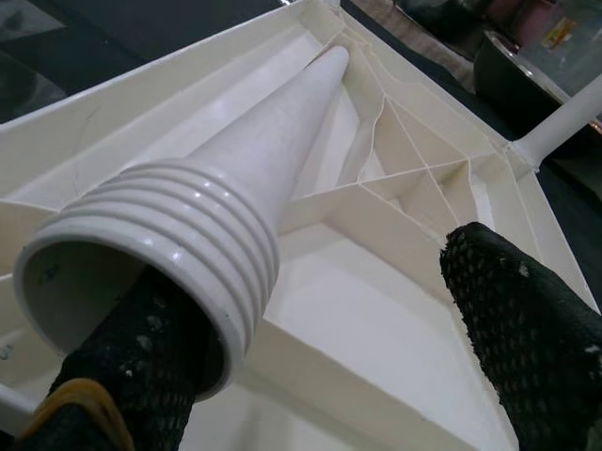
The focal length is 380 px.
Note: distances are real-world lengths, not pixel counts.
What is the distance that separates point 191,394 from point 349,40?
0.364m

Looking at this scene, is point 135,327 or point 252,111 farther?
point 252,111

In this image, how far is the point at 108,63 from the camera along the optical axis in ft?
0.683

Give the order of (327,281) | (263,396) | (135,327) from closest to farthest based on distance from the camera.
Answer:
1. (135,327)
2. (263,396)
3. (327,281)

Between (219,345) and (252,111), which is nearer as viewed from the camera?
(219,345)

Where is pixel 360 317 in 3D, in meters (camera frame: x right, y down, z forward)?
(0.027, 0.044, 0.177)

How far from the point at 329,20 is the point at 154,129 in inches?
10.31

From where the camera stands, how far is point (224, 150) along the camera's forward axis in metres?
0.096

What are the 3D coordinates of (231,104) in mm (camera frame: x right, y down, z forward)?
(-43, -73, 229)

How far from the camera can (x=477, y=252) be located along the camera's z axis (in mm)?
83

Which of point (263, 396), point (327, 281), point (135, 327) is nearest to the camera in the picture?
point (135, 327)

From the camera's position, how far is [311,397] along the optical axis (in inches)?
5.29

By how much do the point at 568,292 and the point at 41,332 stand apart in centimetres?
9.8

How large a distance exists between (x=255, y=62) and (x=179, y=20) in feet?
0.210

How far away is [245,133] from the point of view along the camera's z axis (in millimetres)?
111

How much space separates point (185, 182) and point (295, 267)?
4.28 inches

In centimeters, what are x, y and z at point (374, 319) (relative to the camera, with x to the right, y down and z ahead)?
(3.5, 4.6, 18.2)

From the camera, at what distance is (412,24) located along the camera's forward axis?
889 millimetres

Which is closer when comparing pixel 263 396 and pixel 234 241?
pixel 234 241

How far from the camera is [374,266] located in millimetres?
207

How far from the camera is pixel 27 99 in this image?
16.1cm

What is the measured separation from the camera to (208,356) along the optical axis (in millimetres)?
66

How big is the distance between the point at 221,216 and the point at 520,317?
58 mm
